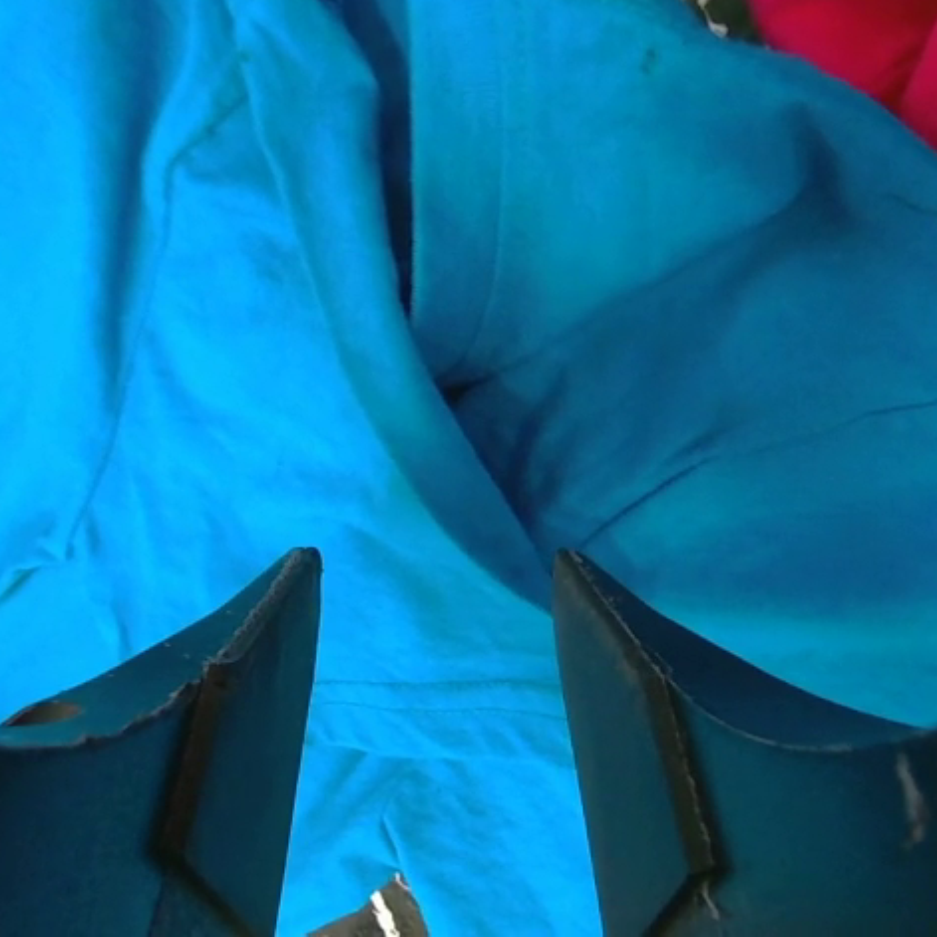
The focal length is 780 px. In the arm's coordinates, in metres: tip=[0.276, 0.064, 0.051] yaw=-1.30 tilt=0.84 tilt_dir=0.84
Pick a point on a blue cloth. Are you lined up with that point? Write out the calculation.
Blue cloth: at (721, 345)
Spot straight below the gripper: (472, 549)
Offset right in the image ≈ 0.043 m
Offset up in the image ≈ 0.042 m
Image right, in the arm's axes = (cos(yaw), sin(yaw)) = (cos(-1.30), sin(-1.30)) = (0.267, -0.964)
Image up, in the arm's axes = (-sin(yaw), cos(yaw)) = (0.964, 0.267)
Move = offset right * image right + offset up * image up = 0.043 * (0.267, -0.964) + 0.042 * (0.964, 0.267) = (0.052, -0.030) m
Target = tip + move = (0.276, 0.064) + (0.052, -0.030) = (0.328, 0.034) m
Distance to move = sqrt(0.052^2 + (-0.030)^2) = 0.060 m
Lined up (within 0.02 m)? 0.060 >= 0.02, so no
